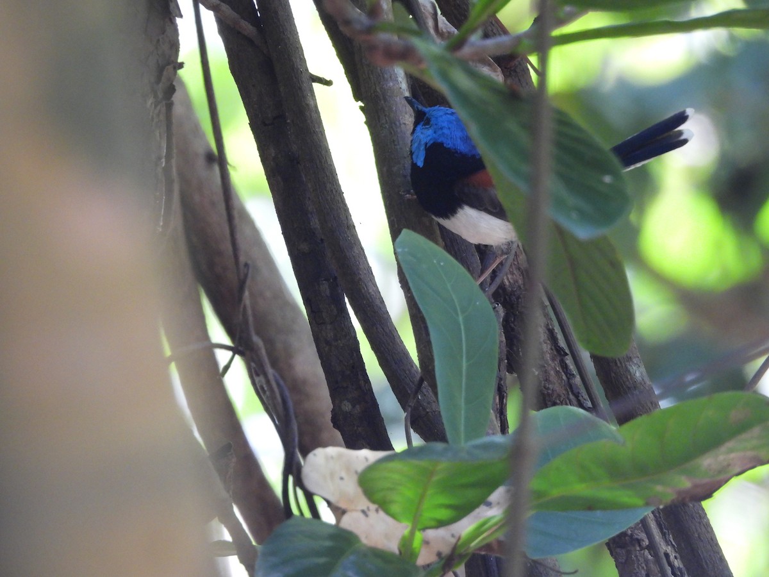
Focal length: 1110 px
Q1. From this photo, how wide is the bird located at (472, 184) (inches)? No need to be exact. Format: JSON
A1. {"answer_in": 2}

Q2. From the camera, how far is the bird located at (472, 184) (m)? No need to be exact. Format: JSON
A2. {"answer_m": 0.47}

